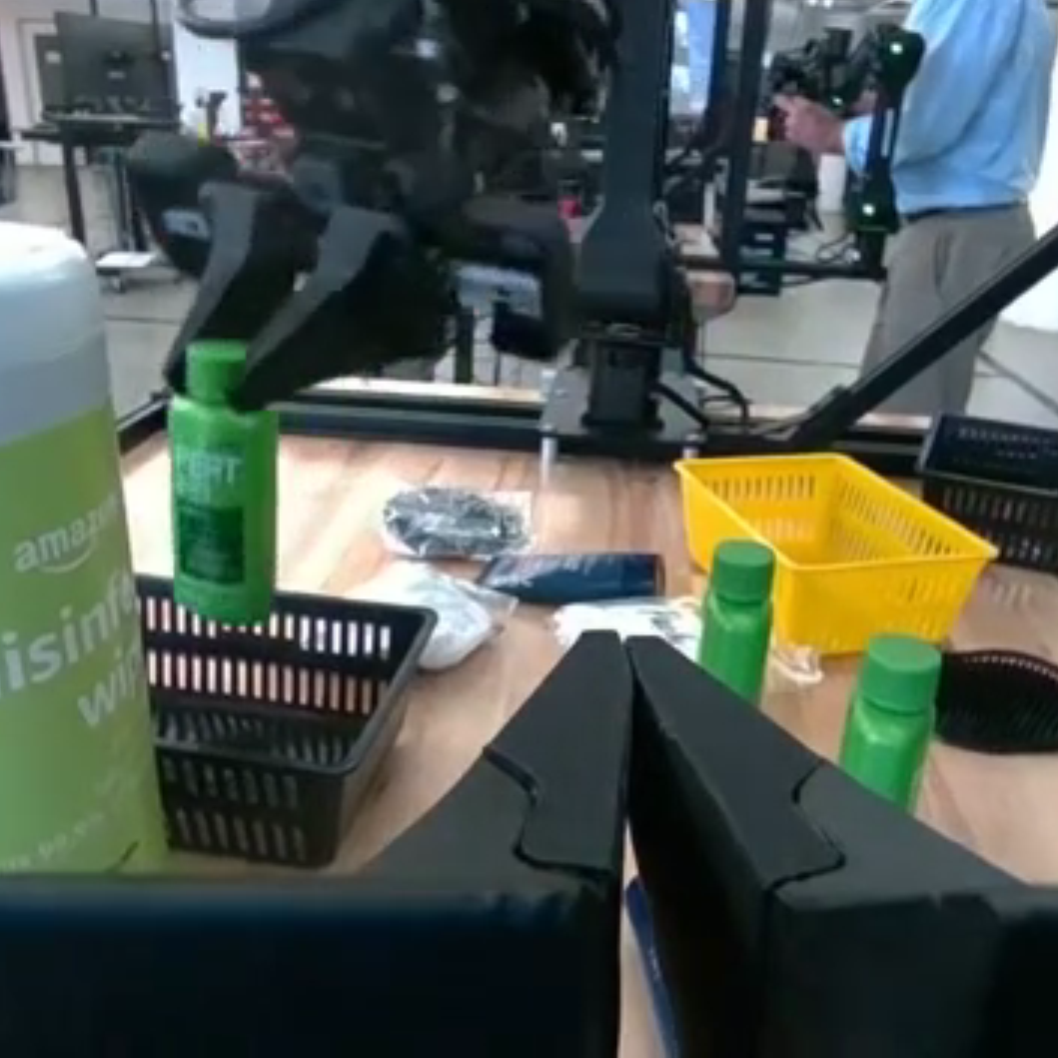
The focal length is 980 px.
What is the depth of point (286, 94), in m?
0.333
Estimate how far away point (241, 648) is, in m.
0.427
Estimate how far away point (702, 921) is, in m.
0.074
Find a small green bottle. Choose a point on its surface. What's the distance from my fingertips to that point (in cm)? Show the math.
Where the fingertips would meet: at (630, 698), depth ≈ 11.0 cm
Small green bottle: at (214, 496), depth ≈ 31.7 cm
Ahead = object depth − fingertip depth = 31.7 − 11.0 = 20.7 cm
Right of the fingertips ≈ -11.6 cm
Down from the fingertips ≈ -3.0 cm
Distance = √(ahead² + right² + down²) = √(20.7² + (-11.6)² + (-3.0)²) = 23.9 cm
